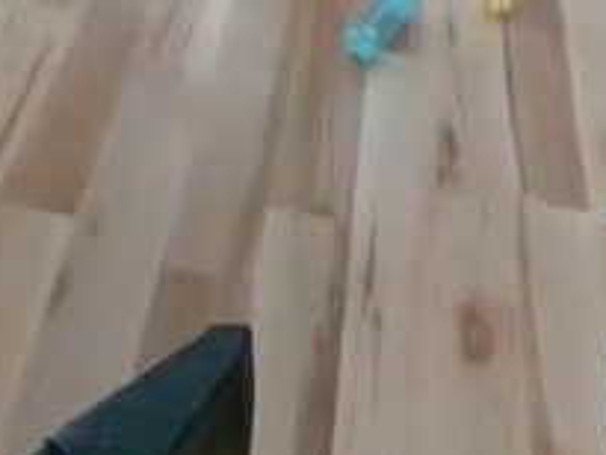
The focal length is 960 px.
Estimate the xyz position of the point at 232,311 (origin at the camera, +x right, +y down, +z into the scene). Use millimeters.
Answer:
(-31, 38, 440)

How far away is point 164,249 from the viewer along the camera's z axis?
1.493 ft

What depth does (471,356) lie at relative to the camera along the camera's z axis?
1.470 ft

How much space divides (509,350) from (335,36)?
22.8cm

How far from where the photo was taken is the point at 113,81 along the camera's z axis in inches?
20.50

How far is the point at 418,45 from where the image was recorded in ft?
1.93

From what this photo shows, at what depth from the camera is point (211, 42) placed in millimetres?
555

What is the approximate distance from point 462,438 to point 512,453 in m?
0.02

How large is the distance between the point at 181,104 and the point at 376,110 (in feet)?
0.36

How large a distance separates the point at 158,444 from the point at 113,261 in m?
0.38

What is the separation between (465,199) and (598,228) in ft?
0.25

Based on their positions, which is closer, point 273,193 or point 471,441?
point 471,441

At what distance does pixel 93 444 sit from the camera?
7.6cm

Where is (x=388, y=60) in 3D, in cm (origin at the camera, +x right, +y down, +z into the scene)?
(5.2, -10.0, 57.2)

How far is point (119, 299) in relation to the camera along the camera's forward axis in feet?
1.42

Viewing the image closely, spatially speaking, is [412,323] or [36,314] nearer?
[36,314]

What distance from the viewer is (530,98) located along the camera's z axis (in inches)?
22.62

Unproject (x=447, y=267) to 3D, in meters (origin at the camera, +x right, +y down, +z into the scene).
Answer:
(0.073, 0.020, 0.478)

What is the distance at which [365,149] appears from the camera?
0.52 metres

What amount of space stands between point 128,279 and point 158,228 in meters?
0.03

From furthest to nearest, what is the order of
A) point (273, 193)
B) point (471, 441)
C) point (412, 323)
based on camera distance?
point (273, 193)
point (412, 323)
point (471, 441)

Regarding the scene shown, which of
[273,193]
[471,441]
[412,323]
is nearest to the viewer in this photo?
[471,441]

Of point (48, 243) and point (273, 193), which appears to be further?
point (273, 193)
